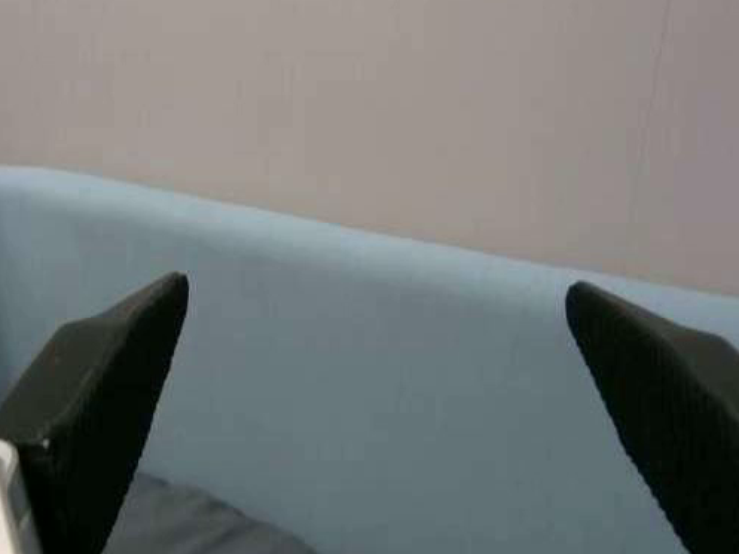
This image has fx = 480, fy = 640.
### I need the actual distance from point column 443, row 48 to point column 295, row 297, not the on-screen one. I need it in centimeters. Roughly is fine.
Best guess: 36 cm.

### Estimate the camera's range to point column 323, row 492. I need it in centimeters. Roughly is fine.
I'd say 74 cm.

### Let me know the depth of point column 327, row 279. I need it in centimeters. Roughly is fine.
Point column 327, row 279 sits about 71 cm away.

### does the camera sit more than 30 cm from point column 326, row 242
Yes.

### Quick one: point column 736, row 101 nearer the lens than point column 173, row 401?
Yes.

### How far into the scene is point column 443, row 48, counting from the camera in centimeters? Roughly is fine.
I'd say 75 cm.

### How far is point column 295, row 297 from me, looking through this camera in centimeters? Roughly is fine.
73 cm, roughly.

